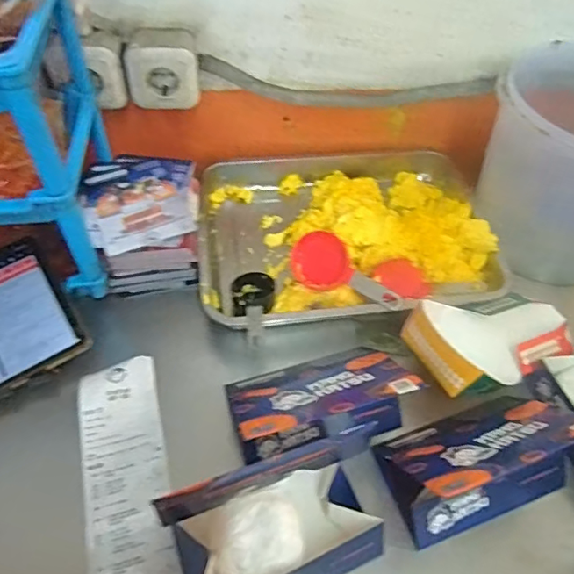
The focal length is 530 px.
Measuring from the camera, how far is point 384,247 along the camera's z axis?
684mm

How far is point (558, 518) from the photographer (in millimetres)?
525

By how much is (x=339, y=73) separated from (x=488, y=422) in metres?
0.479

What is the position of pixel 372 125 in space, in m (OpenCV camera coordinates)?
(0.127, -0.240, 0.768)

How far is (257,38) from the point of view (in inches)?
26.37

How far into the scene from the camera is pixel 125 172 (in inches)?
27.58

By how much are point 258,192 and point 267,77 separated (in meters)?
0.170

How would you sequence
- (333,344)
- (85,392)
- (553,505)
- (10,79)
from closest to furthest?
(10,79)
(553,505)
(85,392)
(333,344)

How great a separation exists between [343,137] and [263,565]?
57.0 cm

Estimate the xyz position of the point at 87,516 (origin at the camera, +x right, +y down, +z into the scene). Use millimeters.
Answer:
(-187, 216, 525)

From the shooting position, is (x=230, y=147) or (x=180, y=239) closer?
(x=180, y=239)

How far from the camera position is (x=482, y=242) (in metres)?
0.676

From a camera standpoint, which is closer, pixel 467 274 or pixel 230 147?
pixel 467 274

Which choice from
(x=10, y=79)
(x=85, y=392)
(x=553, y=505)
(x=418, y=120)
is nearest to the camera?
(x=10, y=79)

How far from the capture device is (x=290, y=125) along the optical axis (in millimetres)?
767

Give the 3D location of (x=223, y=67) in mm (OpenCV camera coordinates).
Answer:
(-80, -278, 664)

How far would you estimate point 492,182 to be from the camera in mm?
703

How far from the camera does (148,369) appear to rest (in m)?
0.612

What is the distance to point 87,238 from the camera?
601mm

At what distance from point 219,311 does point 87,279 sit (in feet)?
0.512

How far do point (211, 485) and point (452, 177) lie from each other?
1.886 feet

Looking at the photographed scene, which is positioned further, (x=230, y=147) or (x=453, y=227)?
(x=230, y=147)

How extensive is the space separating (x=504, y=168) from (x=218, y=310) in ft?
1.337
